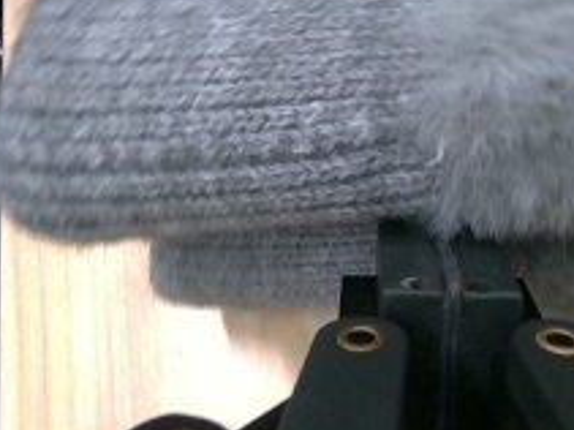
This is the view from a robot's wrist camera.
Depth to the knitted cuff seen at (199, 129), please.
8.4cm
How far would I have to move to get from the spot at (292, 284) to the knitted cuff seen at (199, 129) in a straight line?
3.6cm
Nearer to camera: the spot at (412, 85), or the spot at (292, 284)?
The spot at (412, 85)
